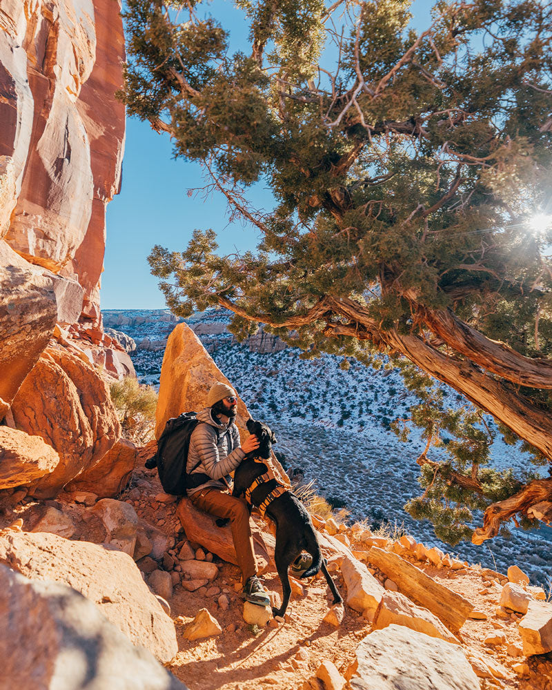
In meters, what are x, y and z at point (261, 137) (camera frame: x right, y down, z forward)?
(-0.16, -2.30, 4.05)

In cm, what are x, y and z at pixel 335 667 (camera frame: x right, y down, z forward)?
(35, 189, 213)

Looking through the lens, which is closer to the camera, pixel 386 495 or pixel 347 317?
pixel 347 317

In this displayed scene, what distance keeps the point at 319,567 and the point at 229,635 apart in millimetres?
828

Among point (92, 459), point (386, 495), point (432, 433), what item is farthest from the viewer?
point (386, 495)

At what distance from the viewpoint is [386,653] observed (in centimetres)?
198

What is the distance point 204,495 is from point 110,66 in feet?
84.0

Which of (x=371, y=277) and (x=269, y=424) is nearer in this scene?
(x=371, y=277)

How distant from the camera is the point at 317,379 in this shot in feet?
132

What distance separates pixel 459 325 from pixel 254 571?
354cm

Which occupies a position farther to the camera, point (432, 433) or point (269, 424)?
point (269, 424)

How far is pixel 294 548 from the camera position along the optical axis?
9.22 ft

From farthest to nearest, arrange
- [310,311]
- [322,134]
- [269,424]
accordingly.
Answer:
[269,424]
[310,311]
[322,134]

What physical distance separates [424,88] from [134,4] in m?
3.33

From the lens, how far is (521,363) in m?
4.06

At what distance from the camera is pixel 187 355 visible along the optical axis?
5.27 metres

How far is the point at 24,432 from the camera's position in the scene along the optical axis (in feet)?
9.02

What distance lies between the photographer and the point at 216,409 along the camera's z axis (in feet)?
11.2

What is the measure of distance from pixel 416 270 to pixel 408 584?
325cm

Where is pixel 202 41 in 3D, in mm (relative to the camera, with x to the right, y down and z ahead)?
(-820, -3392, 4070)

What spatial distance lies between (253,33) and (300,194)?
188cm

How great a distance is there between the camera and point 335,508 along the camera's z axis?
1698 centimetres

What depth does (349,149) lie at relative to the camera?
14.4ft
